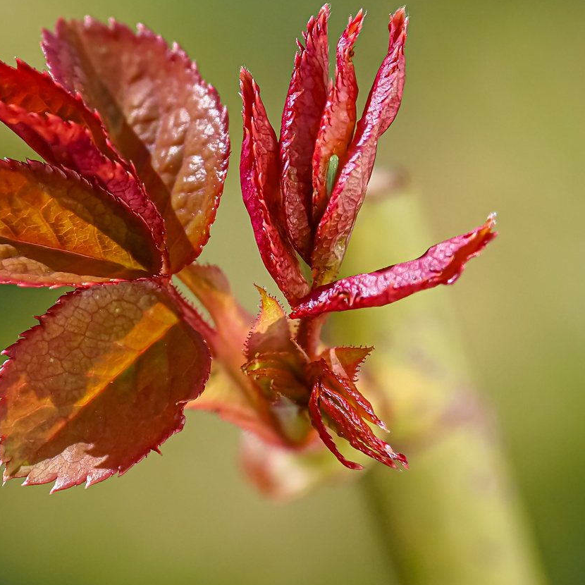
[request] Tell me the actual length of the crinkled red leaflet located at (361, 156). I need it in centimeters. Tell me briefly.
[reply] About 1.9 cm.
